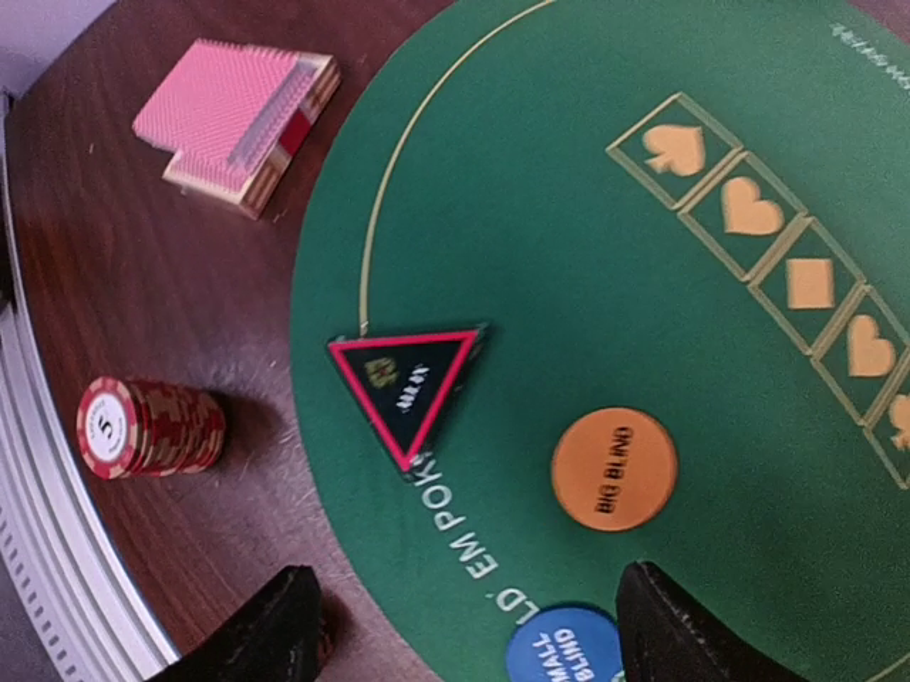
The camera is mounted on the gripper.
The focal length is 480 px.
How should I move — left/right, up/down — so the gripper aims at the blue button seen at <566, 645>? Right by 0.041 m, then down by 0.096 m.
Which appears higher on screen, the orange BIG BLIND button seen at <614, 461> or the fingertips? The orange BIG BLIND button seen at <614, 461>.
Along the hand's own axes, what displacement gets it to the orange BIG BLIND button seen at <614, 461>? Right by 0.058 m, then down by 0.030 m, then forward by 0.083 m.
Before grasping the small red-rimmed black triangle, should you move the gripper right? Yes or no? No.
